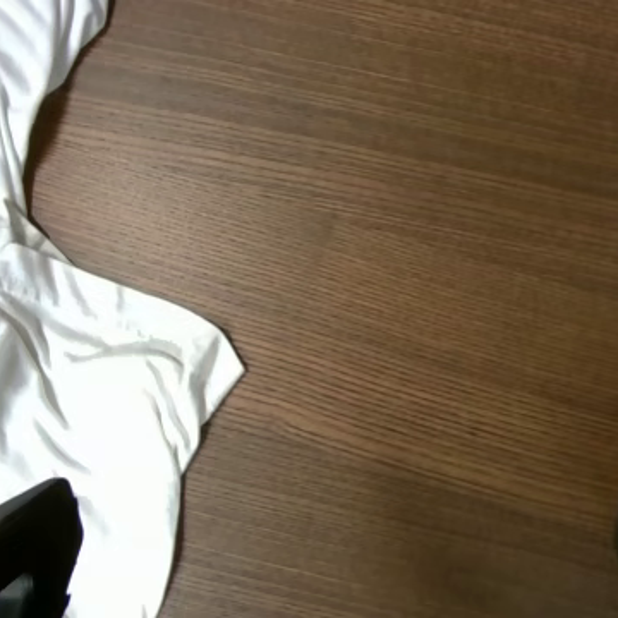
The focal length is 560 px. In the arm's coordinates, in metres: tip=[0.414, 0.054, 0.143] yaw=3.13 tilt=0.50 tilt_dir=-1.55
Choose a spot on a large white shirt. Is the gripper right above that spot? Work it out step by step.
Large white shirt: at (6, 375)
Spot straight below the gripper: (356, 403)
Offset right in the picture ≈ -0.148 m
Offset up in the picture ≈ 0.012 m
Picture right, in the arm's axes = (cos(yaw), sin(yaw)) = (cos(3.13), sin(3.13)) = (-1.000, 0.012)
Picture up, in the arm's axes = (-sin(yaw), cos(yaw)) = (-0.012, -1.000)
Move = offset right * picture right + offset up * picture up = -0.148 * (-1.000, 0.012) + 0.012 * (-0.012, -1.000) = (0.148, -0.014) m
Goal = tip + move = (0.414, 0.054) + (0.148, -0.014) = (0.562, 0.040) m
Distance to move = sqrt(0.148^2 + (-0.014)^2) = 0.149 m
Lined up (within 0.02 m)? 0.149 >= 0.02, so no
